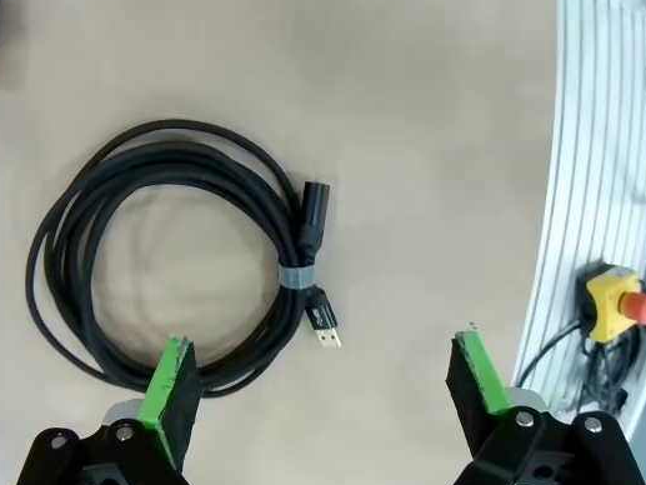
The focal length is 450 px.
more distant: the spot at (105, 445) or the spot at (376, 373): the spot at (376, 373)
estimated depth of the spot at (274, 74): 8.2 inches
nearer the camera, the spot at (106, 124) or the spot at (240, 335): the spot at (106, 124)
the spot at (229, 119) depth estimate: 8.2 inches
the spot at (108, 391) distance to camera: 8.8 inches
